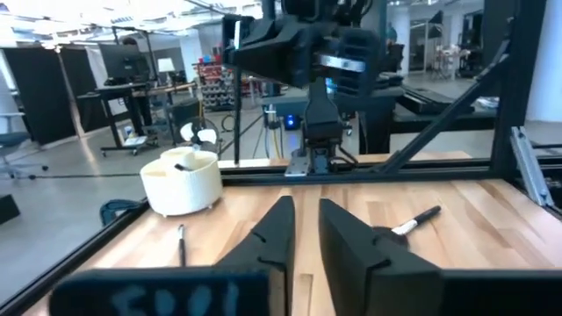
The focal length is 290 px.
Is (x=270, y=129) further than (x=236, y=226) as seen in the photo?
Yes

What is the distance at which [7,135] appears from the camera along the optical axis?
3.371 meters

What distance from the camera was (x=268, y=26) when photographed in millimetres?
289

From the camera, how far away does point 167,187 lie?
51.9 centimetres

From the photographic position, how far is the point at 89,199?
2743mm

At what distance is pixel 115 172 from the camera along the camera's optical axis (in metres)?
3.378

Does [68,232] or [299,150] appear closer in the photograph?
[299,150]

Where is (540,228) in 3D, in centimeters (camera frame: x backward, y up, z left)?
(-40.9, -9.9, -37.4)

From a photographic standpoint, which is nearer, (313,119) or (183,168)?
(183,168)

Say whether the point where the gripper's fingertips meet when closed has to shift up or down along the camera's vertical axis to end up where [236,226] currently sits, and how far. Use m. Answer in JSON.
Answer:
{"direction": "down", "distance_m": 0.097}

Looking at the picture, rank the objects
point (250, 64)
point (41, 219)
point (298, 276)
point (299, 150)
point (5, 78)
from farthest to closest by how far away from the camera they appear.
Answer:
point (5, 78) > point (41, 219) > point (299, 150) > point (298, 276) > point (250, 64)

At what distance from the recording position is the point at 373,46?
9.69 inches

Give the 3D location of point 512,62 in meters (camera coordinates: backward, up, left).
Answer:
(-0.486, 0.169, -0.395)

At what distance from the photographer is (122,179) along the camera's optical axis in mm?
3148

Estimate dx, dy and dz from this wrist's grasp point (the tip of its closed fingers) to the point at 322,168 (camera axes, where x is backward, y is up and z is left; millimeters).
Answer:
(-507, 3, -74)

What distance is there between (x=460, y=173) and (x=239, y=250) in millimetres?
629

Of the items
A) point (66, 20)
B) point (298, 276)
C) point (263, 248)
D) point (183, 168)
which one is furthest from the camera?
point (66, 20)

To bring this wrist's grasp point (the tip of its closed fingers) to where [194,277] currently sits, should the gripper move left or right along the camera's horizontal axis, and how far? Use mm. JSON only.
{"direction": "left", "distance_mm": 21}

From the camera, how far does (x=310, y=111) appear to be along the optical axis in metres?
0.589

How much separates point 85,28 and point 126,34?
2.204 feet

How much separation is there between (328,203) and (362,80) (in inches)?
7.25

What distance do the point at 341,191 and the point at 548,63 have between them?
12.123 feet

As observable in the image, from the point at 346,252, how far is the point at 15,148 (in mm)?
4740

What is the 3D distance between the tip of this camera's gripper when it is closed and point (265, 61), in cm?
19.3

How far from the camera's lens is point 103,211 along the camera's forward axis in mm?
560

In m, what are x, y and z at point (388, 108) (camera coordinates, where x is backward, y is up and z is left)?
(-0.877, 0.162, -0.325)

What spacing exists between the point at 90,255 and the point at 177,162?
0.204 metres
